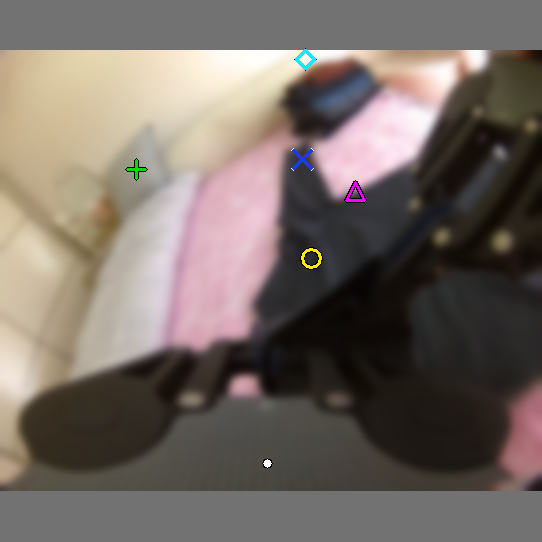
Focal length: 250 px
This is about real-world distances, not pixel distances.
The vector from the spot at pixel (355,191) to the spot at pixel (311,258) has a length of 19.1cm.
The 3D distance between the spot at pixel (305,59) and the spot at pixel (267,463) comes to 124.4cm.
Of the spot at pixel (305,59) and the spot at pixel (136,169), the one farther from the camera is the spot at pixel (136,169).
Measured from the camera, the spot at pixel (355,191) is 51.5cm away.
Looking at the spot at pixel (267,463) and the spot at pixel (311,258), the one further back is the spot at pixel (311,258).
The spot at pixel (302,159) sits 75.4cm from the camera.
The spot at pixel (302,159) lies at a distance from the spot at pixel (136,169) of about 83.6cm.
